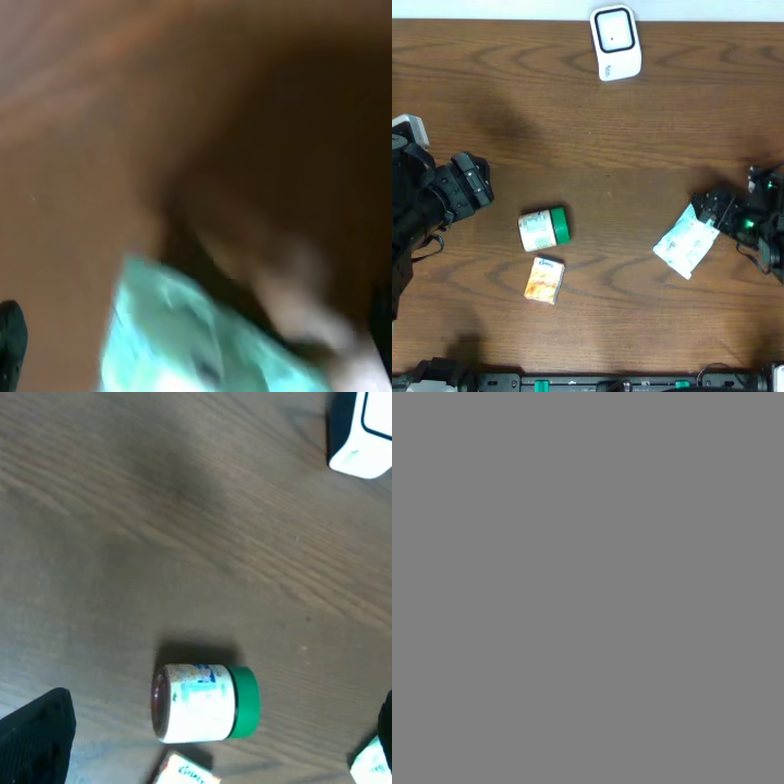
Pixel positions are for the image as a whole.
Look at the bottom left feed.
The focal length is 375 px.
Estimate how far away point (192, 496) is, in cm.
41.9
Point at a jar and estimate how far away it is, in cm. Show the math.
Pixel: (203, 704)
Opposite edges: (206, 664), (206, 742)
Size in pixels = 742 − 664 = 78 px
Real size ≈ 6.5 cm
Distance = focal length × real size ÷ size in pixels = 375 × 6.5 ÷ 78 = 31.2 cm
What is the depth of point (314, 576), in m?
0.467
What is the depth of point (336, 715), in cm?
44.1
